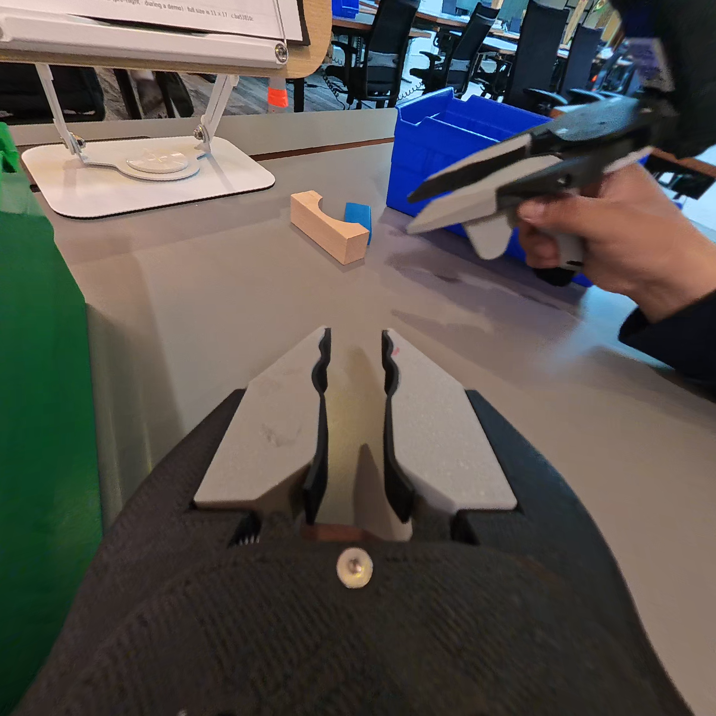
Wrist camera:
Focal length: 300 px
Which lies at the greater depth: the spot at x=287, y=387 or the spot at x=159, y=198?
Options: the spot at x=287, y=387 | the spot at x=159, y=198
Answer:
the spot at x=159, y=198
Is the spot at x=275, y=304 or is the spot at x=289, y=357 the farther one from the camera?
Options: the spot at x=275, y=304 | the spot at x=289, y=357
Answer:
the spot at x=275, y=304
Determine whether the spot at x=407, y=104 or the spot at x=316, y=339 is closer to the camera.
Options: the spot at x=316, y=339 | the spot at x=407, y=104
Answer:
the spot at x=316, y=339
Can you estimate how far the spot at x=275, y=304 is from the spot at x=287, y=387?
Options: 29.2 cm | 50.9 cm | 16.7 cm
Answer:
16.7 cm
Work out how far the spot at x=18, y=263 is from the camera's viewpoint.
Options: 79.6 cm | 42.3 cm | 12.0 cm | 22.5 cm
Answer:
12.0 cm
